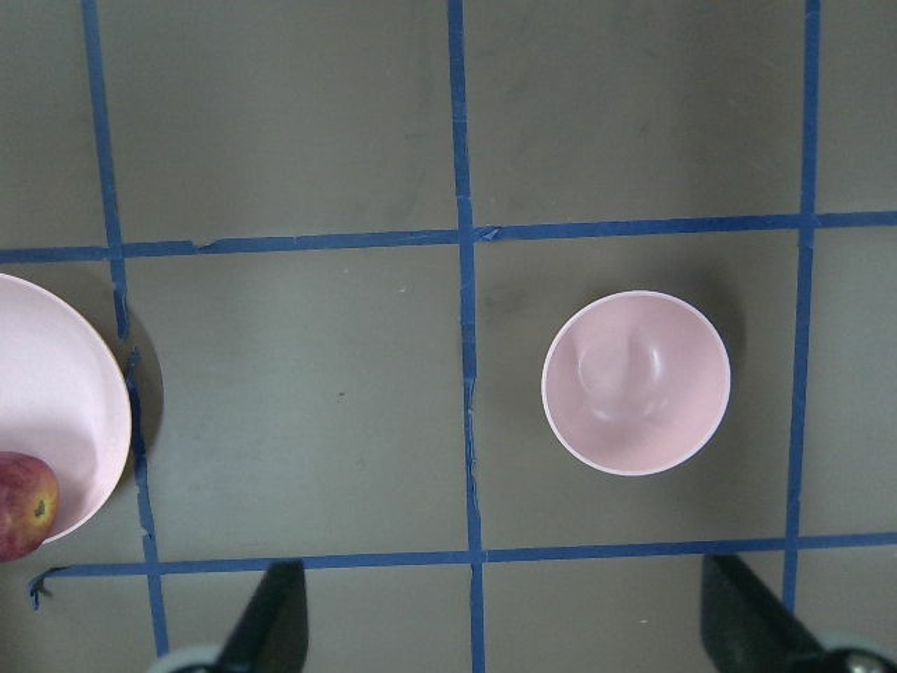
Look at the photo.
How far in front of the end effector tip, along its axis, is the apple?
Answer:
Estimated 253 millimeters.
How big is the gap between the gripper tips and the small pink bowl at pixel column 637, row 377?
Answer:
approx 319 millimeters
Determine the left-right offset of the apple from the fingertips.
Answer:
From here, 288 millimeters left.
